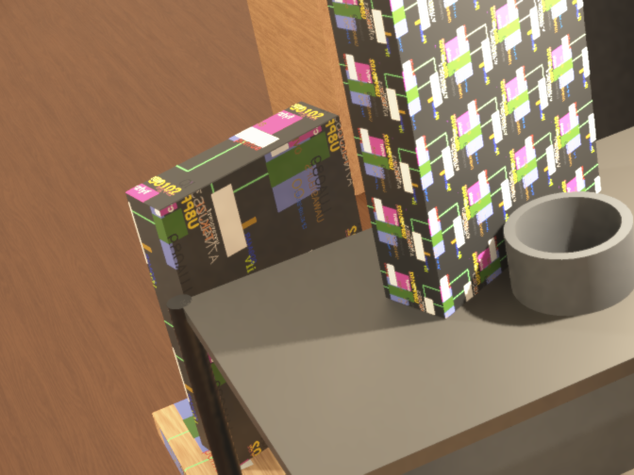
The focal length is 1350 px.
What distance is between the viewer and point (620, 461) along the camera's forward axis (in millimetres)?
1153

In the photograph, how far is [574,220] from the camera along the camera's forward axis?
101.0 cm

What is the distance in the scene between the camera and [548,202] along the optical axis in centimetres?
100.2

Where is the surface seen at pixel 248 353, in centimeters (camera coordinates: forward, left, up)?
(99.2, 5.0, -8.5)

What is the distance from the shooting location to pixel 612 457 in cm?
115.9

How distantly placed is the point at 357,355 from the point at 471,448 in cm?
28.2

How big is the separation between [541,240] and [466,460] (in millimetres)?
264

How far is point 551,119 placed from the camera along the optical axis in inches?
40.03

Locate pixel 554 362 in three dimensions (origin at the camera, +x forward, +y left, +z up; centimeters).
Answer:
(91.5, -16.0, -8.4)

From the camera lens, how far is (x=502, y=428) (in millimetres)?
884

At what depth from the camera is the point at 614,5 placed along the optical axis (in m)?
2.559

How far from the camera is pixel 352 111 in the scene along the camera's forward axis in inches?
36.87

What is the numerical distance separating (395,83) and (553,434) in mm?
442

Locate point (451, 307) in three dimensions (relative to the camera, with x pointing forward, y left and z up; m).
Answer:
(0.982, -0.098, -0.051)

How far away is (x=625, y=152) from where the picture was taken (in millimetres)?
1138

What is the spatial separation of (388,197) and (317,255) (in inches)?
5.88

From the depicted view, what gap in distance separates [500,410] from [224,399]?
399 millimetres
